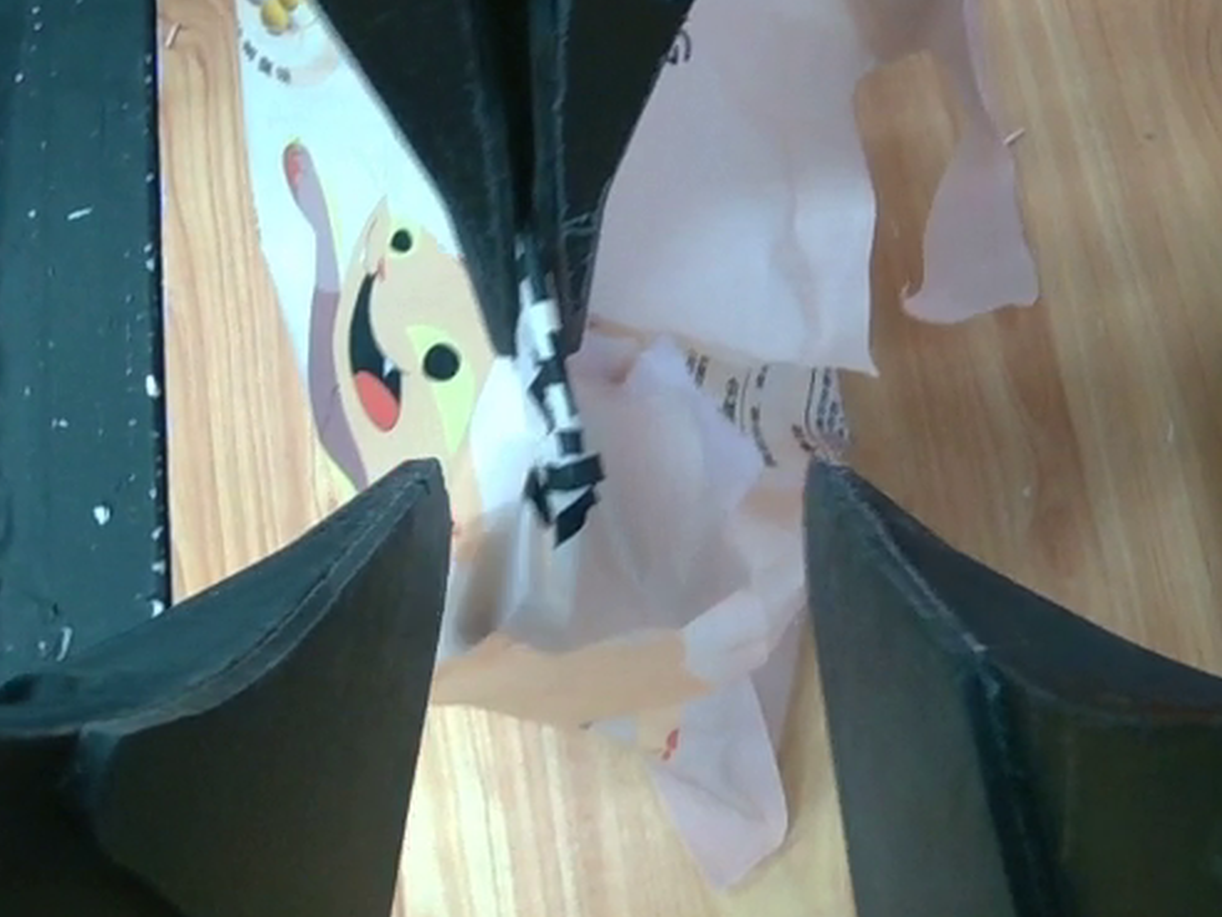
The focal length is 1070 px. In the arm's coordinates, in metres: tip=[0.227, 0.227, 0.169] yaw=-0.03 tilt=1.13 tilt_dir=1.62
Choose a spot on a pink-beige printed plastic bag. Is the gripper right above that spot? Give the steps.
Pink-beige printed plastic bag: at (624, 632)
Going straight down, the gripper lands at: (582, 495)
Error right in the image ≈ 0.004 m
Error up in the image ≈ -0.018 m
Image right, in the arm's axes = (cos(yaw), sin(yaw)) = (cos(-0.03), sin(-0.03)) = (1.000, -0.030)
Image up, in the arm's axes = (-sin(yaw), cos(yaw)) = (0.030, 1.000)
Move = error right · image right + error up · image up = 0.004 · (1.000, -0.030) + (-0.018) · (0.030, 1.000) = (0.003, -0.018) m
Goal = tip + move = (0.227, 0.227) + (0.003, -0.018) = (0.230, 0.209) m
Distance to move = √(0.003² + (-0.018)²) = 0.018 m
Lined up (within 0.02 m)? 0.018 < 0.02, so yes
